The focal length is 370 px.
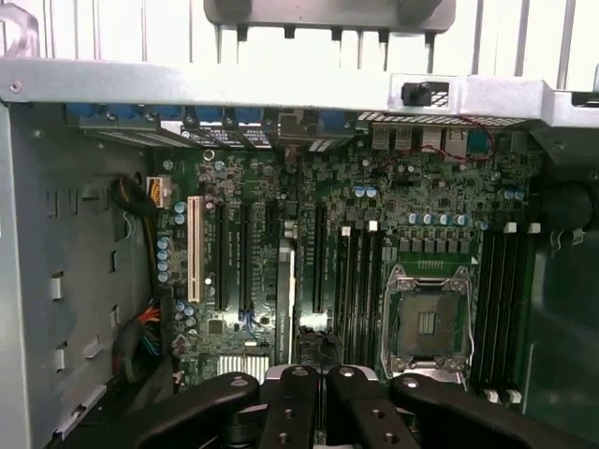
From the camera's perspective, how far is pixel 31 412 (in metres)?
0.17

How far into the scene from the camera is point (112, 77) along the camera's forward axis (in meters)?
0.15

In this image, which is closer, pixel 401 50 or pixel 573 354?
pixel 573 354

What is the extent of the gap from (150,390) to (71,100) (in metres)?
0.19

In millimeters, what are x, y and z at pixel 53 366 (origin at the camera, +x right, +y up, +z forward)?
(-125, -70, 186)

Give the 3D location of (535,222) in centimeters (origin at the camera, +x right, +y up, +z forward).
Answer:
(19.8, 0.6, 30.5)

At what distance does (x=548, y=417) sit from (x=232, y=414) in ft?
1.04

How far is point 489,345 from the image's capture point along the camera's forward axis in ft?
1.05

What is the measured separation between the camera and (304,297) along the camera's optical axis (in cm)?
31.2

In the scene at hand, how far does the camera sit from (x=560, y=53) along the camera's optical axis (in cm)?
31.5

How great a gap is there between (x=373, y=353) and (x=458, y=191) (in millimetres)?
155

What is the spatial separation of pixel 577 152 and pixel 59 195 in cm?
30.2

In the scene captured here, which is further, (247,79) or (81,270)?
(81,270)

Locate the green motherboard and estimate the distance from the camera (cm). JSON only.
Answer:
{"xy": [440, 192], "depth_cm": 30.6}

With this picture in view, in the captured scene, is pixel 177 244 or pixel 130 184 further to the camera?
pixel 177 244

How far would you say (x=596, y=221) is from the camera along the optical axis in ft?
0.83

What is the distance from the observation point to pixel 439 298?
0.32 meters

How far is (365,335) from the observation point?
0.32 metres
